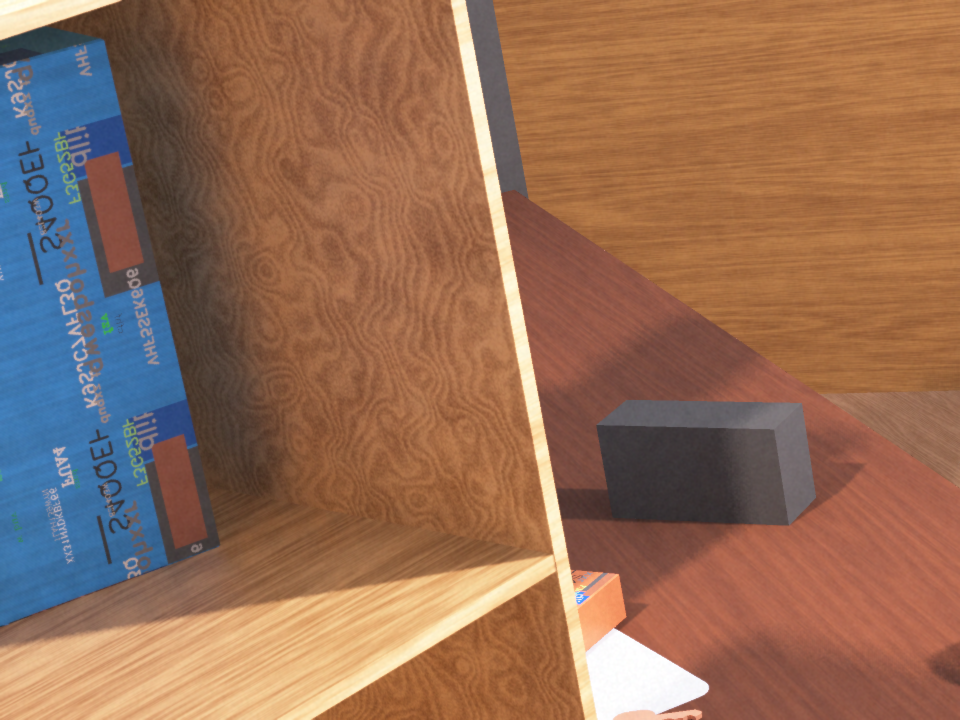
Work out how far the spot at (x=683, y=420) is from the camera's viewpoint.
I'd say 1.51 m.

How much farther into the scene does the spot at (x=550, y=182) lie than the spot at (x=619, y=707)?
The spot at (x=550, y=182) is 3.21 m farther back.

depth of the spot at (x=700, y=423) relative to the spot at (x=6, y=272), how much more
Roughly 0.62 m farther from the camera.

